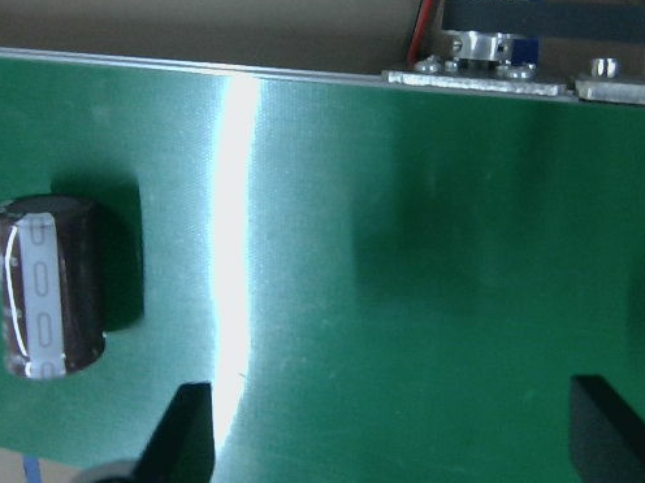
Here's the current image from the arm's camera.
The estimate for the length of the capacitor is 6 cm.
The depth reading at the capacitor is 18 cm.
